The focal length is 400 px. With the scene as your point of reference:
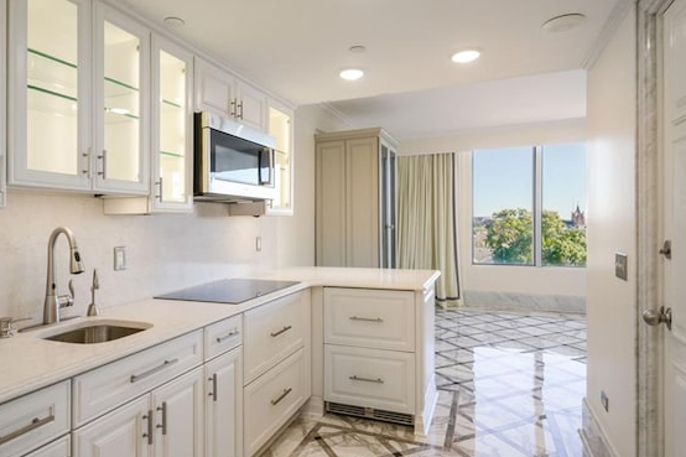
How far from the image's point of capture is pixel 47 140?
4.71 ft

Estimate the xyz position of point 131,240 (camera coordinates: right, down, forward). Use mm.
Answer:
(-1093, 65, 2027)

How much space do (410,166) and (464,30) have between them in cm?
442

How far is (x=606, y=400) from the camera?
7.21 ft

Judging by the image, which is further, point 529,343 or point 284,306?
point 529,343

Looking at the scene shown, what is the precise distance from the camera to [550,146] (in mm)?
6070

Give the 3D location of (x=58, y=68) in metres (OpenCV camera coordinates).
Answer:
(-1.06, -0.60, 1.46)

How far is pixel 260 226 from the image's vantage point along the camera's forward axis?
3264 mm

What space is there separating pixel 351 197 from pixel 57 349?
329 cm

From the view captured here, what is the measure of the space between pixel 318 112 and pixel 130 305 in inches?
120

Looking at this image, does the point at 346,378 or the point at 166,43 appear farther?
the point at 346,378

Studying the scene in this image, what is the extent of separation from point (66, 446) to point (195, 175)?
137 centimetres

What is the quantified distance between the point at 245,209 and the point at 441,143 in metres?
4.03

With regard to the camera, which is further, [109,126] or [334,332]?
[334,332]

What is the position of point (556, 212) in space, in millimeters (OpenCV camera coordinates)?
(3106, -231, 6074)

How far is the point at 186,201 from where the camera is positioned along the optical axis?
208 cm

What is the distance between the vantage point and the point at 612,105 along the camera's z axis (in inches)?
83.4

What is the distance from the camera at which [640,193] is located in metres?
1.73

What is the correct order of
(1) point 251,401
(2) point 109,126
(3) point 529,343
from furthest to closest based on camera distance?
(3) point 529,343
(1) point 251,401
(2) point 109,126

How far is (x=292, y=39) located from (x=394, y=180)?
2.94 metres

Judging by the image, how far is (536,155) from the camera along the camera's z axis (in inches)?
241

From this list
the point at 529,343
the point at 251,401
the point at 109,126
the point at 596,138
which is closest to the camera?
the point at 109,126

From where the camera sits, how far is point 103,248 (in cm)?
186
